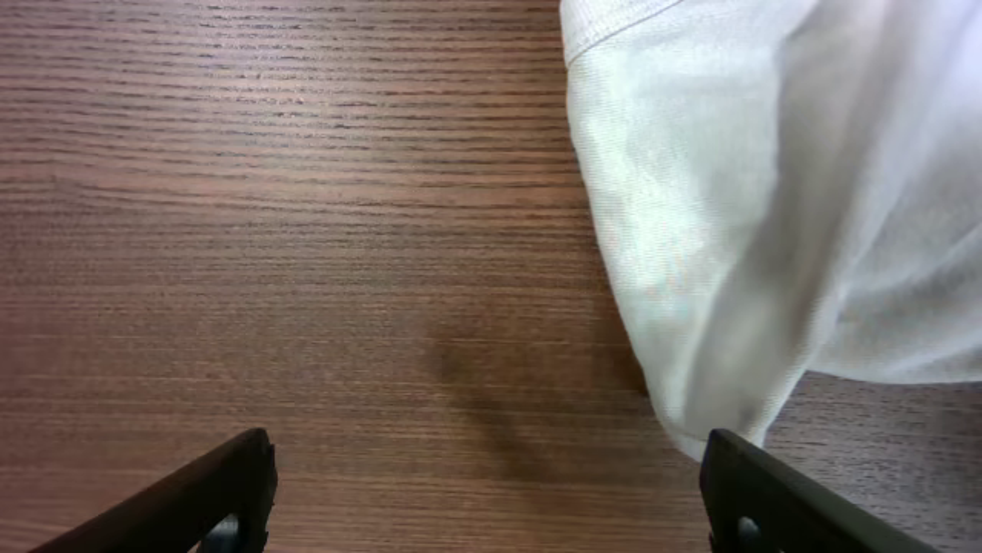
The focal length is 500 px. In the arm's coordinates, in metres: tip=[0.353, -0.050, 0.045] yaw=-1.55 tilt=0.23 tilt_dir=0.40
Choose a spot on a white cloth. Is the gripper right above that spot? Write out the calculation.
White cloth: pixel (775, 115)
Where the gripper would land: (505, 345)
Gap right in the image ~ 0.069 m
Gap up in the image ~ 0.066 m
Image right, in the arm's axes = (cos(yaw), sin(yaw)) = (cos(-1.55), sin(-1.55)) = (0.021, -1.000)
Image up, in the arm's axes = (-sin(yaw), cos(yaw)) = (1.000, 0.021)
Move = gap right * image right + gap up * image up = 0.069 * (0.021, -1.000) + 0.066 * (1.000, 0.021) = (0.067, -0.068) m
Goal = tip + move = (0.353, -0.050) + (0.067, -0.068) = (0.420, -0.118) m
Length of the move = sqrt(0.067**2 + (-0.068)**2) = 0.095 m
Lined up (within 0.02 m)? 0.095 >= 0.02, so no
